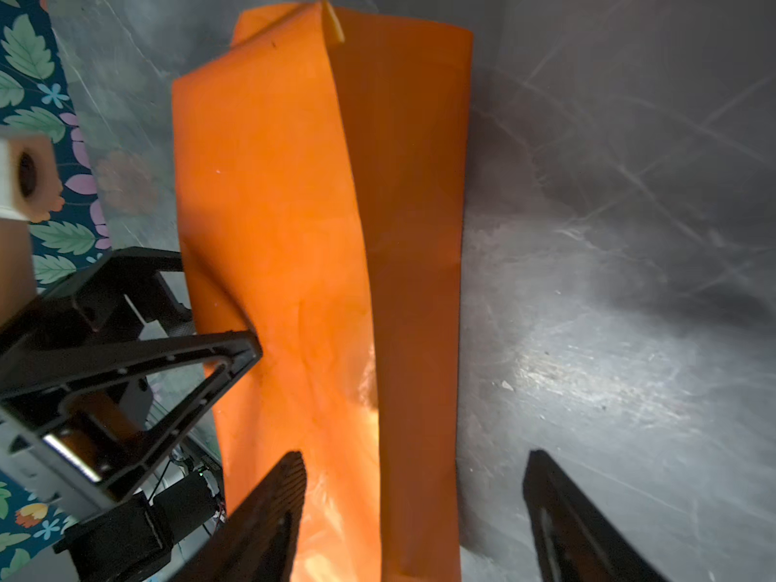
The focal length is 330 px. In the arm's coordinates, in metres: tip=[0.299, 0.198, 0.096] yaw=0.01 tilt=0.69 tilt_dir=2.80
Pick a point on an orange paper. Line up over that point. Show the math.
Orange paper: pixel (321, 122)
Going straight down, the gripper lands at: (511, 358)
Gap right in the image ≈ -0.033 m
Gap up in the image ≈ 0.090 m
Image right, in the arm's axes = (cos(yaw), sin(yaw)) = (cos(0.01), sin(0.01)) = (1.000, 0.010)
Image up, in the arm's axes = (-sin(yaw), cos(yaw)) = (-0.010, 1.000)
Move = gap right × image right + gap up × image up = -0.033 × (1.000, 0.010) + 0.090 × (-0.010, 1.000) = (-0.034, 0.090) m
Goal = tip + move = (0.299, 0.198) + (-0.034, 0.090) = (0.265, 0.288) m
Length of the move = √((-0.034)² + 0.090²) = 0.096 m
Lined up before the move (within 0.02 m)? 0.096 ≥ 0.02, so no
